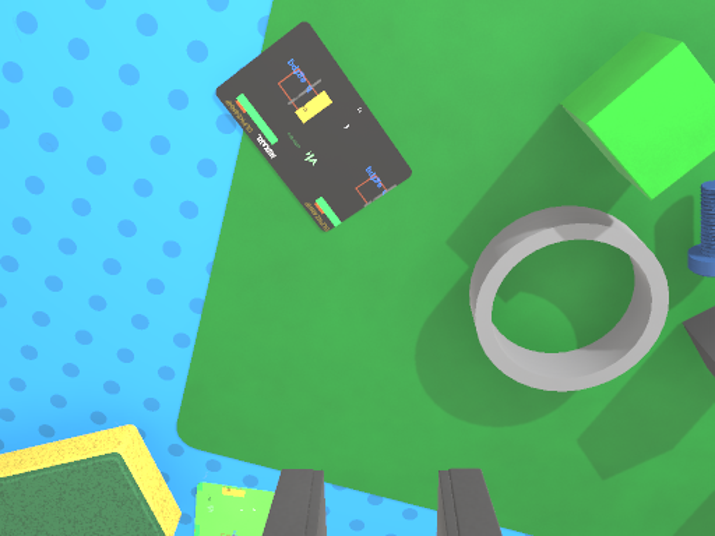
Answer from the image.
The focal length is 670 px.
What is the depth gap between the gripper fingertips and point [320, 250], along the approach direction only?
A) 0.223m B) 0.121m
A
What's the lateral misalignment of the roll of tape located at [591, 356] relative to the jaws?
A) 0.112m to the right B) 0.112m to the left
A
Horizontal and vertical move so the jaws point at the cube located at [648, 112]?
A) 0.105m to the left; 0.042m down B) 0.105m to the right; 0.042m down C) 0.105m to the left; 0.042m up D) 0.105m to the right; 0.042m up
D
The card located at [313, 127], left or right of the fingertips, and how much?
A) 0.030m to the left B) 0.030m to the right
A
What's the depth of the roll of tape located at [591, 356] in this frame?
A) 0.347m B) 0.189m
A
How far is it from the fingertips to the sponge located at [85, 489]?
A) 0.307m B) 0.197m
A
Point [489, 261] is on the left or the right of the end effector?
A) right B) left
A
How far ahead of the fingertips is the card located at [313, 127], measured along the gripper's pointing direction?
A) 0.220m B) 0.445m C) 0.109m
A
